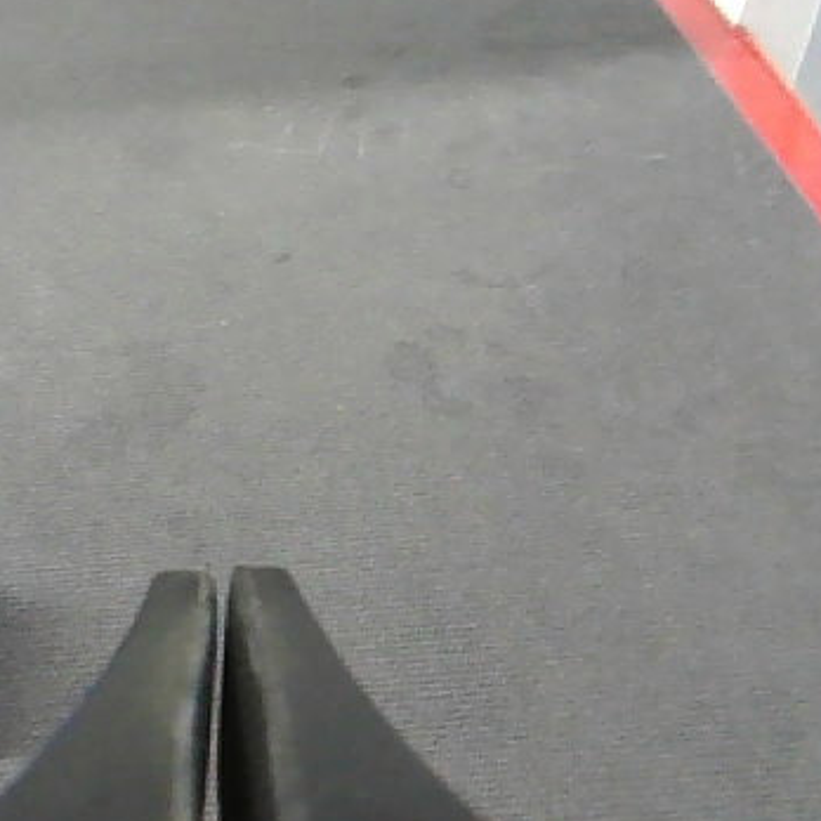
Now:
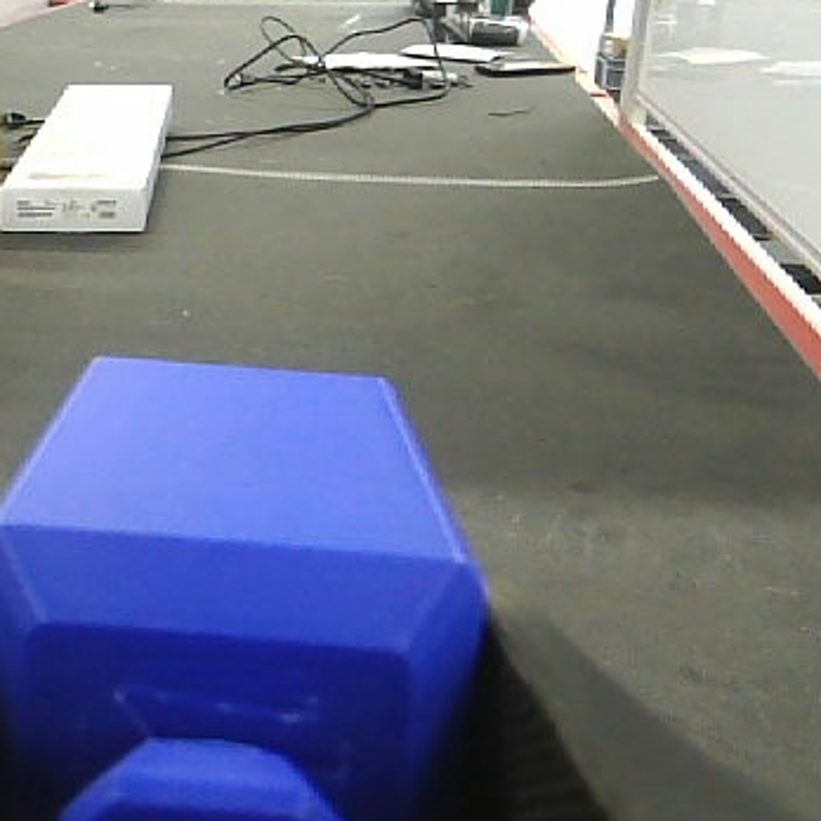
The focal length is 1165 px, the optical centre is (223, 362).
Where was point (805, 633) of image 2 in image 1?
[580, 211]
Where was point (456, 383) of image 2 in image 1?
out of view
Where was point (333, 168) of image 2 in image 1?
out of view
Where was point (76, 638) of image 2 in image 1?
moved
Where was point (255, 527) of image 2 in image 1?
out of view
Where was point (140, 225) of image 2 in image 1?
out of view
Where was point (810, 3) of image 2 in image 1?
out of view
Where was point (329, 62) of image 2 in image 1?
out of view
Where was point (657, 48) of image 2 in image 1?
out of view
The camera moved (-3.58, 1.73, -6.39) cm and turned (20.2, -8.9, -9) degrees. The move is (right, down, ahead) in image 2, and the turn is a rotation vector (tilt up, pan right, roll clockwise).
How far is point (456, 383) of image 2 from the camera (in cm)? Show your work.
Match in image 1: out of view, so can't triangulate
Estimated depth ~ 80.9 cm
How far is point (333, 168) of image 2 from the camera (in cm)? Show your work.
Match in image 1: out of view, so can't triangulate
Estimated depth ~ 139.8 cm
